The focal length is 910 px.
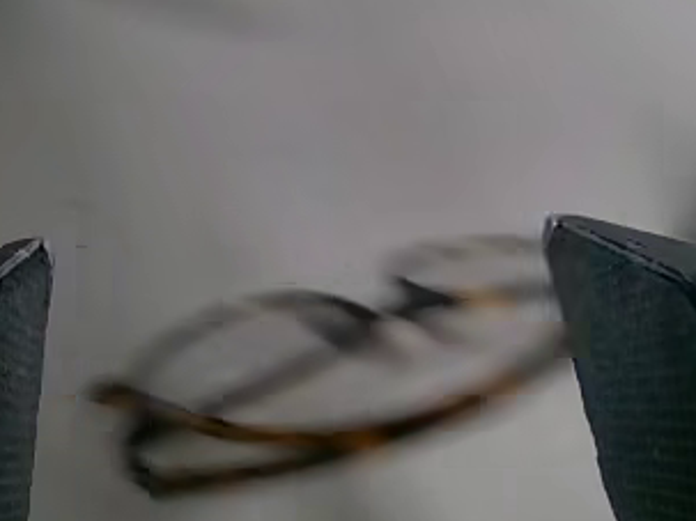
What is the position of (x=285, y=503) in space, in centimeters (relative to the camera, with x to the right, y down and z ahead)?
(-1.3, 5.0, 19.1)

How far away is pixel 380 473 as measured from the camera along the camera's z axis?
0.20m

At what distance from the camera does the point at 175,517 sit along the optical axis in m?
0.18

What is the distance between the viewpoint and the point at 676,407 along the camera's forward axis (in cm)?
8.1

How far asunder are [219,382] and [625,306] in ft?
0.44

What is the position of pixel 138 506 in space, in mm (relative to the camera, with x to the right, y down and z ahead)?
(-43, 51, 186)

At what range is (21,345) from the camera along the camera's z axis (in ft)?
0.28

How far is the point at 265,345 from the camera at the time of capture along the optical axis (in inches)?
8.65

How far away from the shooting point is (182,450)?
0.20m

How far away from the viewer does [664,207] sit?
269 millimetres

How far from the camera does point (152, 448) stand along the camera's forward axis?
0.642 ft

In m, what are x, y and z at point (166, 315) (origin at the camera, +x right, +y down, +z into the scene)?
(-0.045, 0.014, 0.222)

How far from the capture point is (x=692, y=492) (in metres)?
0.08
